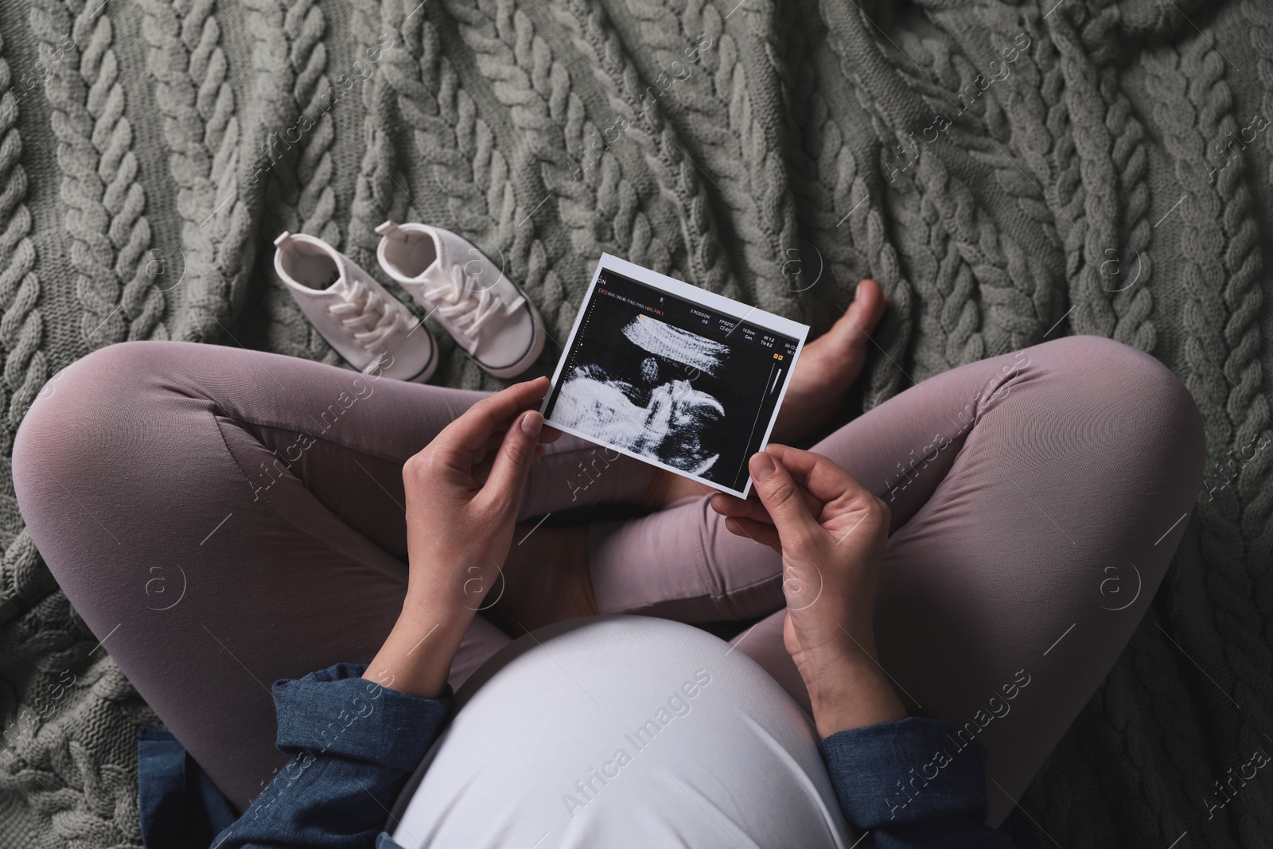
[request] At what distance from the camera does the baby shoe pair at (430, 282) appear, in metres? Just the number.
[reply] 0.563
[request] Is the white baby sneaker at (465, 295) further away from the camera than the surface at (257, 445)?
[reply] yes
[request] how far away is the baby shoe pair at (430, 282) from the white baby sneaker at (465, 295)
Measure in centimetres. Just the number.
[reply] 2.1
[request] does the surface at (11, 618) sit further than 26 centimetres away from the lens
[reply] yes
